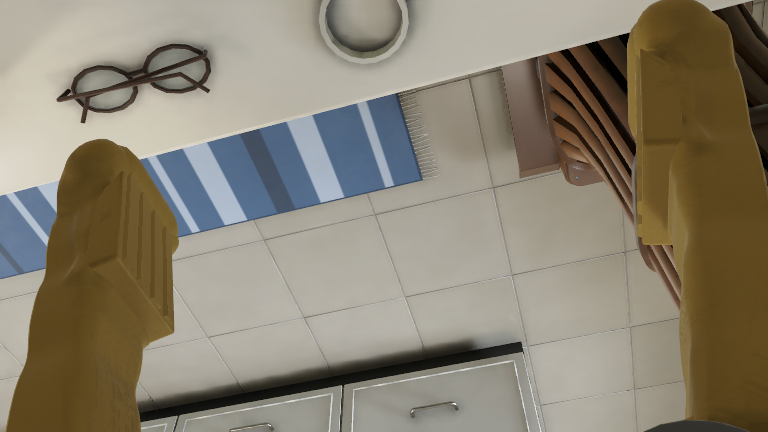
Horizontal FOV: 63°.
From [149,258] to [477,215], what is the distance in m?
1.504

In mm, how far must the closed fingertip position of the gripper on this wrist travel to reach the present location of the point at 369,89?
367

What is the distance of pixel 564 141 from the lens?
1.201 m

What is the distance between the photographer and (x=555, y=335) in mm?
1872

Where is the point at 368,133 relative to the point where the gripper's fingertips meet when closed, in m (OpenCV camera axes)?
(-0.035, -0.171, 1.312)

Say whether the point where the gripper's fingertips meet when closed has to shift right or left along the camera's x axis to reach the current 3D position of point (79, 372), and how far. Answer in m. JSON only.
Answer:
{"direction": "left", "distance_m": 0.042}

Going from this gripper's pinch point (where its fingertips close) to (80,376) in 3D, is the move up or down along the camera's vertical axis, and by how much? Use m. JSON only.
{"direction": "down", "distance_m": 0.041}

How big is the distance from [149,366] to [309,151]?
95.5cm

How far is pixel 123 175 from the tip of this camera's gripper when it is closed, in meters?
0.053

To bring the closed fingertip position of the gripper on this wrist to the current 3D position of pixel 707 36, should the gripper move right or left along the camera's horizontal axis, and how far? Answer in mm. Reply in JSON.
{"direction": "right", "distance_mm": 56}

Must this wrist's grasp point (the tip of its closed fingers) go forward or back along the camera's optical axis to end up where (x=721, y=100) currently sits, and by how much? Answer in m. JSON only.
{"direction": "back", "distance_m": 0.038}

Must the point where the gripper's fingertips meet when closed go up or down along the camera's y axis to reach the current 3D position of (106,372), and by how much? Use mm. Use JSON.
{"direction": "down", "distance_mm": 42}

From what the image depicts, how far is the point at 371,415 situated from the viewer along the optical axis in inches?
68.18

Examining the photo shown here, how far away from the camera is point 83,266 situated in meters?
0.106

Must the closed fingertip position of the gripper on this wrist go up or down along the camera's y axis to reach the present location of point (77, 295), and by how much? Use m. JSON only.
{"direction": "down", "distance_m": 0.031}

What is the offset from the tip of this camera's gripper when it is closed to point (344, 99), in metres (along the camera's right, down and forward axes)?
(-0.030, -0.074, 0.363)

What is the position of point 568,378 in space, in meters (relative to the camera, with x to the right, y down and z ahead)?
(0.585, 0.515, 1.994)

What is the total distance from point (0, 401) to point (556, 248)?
1.826 metres

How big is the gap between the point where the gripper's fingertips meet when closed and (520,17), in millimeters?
362

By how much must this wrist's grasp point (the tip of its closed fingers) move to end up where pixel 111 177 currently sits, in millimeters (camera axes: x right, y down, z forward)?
(-53, 11, -9)
